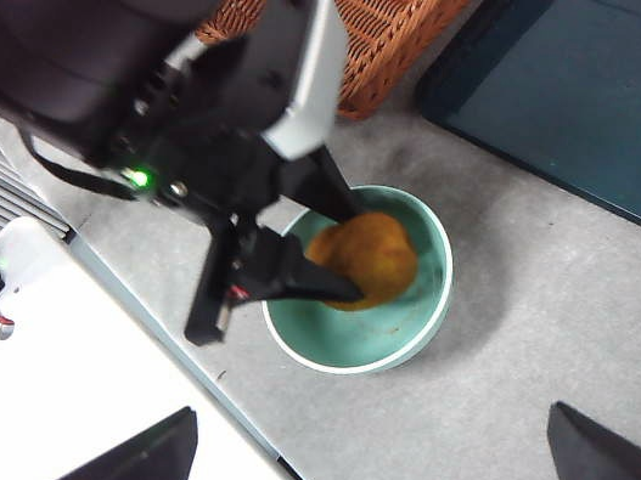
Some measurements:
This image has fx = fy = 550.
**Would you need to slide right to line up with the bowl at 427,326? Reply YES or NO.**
YES

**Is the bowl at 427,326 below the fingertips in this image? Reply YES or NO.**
NO

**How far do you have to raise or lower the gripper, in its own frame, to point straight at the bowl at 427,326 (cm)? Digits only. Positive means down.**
5.1

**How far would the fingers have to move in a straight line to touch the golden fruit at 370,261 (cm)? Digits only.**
18.4

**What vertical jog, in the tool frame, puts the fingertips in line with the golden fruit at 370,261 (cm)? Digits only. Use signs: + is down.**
2.2

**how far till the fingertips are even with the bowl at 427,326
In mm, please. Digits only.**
160

